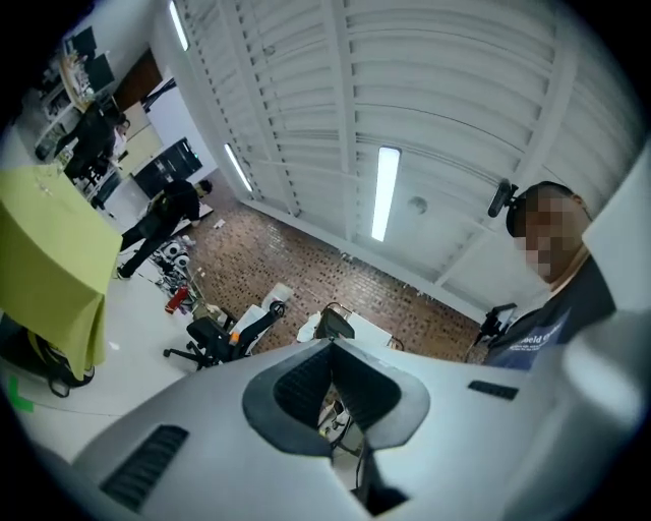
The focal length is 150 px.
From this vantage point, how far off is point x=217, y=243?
3.14 m
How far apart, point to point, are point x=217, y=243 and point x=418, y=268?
4.21 m
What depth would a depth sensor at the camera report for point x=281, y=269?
2.59 m
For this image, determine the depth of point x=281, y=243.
2.91 m
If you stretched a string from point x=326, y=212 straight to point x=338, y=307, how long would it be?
1.78 m
